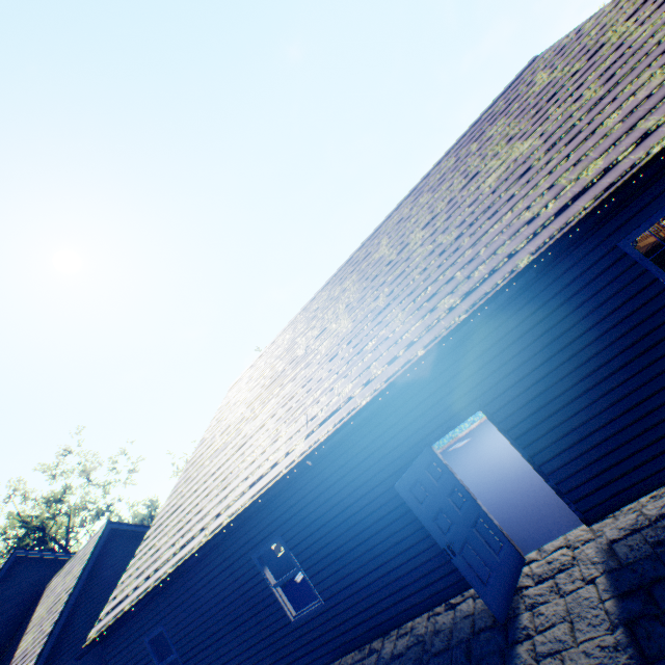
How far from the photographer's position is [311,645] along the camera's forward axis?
6980 millimetres

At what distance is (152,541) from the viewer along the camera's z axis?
414 inches

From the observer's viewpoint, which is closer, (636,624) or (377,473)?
(636,624)

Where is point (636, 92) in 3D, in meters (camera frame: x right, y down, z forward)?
(4.83, -3.81, 5.29)

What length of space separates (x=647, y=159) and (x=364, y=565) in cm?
794

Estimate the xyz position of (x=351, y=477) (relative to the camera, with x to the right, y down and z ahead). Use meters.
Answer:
(0.38, 2.83, 6.50)

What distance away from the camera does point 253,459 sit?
328 inches

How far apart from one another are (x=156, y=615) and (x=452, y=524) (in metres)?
8.90

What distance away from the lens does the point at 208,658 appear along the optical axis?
819cm

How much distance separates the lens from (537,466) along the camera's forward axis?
204 inches

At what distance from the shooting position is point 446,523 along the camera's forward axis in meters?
5.08

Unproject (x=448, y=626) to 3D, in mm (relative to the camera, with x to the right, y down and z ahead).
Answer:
(1839, 4659, 5277)

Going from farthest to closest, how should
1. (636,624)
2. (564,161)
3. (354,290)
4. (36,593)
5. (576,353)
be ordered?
1. (36,593)
2. (354,290)
3. (564,161)
4. (576,353)
5. (636,624)

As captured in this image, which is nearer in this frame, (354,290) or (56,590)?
(354,290)

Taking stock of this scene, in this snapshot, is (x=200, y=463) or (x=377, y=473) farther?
(x=200, y=463)

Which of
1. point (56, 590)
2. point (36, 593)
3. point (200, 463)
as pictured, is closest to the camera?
point (200, 463)

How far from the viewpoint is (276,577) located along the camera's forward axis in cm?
1507

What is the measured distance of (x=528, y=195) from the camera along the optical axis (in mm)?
5902

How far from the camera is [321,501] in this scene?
6.79m

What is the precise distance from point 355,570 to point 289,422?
10.7 ft

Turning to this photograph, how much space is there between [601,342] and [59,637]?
2215cm

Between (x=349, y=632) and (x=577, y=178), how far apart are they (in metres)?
9.18

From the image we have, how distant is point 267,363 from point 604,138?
10398 mm
